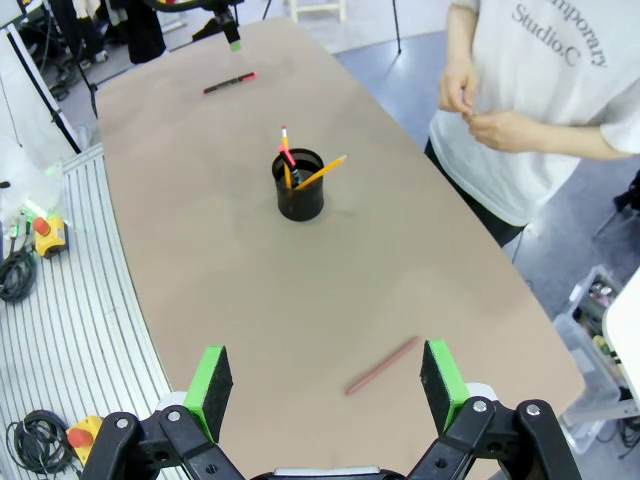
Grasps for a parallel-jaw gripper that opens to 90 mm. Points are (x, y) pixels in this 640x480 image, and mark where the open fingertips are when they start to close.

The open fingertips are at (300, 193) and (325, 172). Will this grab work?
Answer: No

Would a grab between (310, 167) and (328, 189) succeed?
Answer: Yes

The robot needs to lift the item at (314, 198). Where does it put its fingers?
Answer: [[301, 172], [324, 193]]

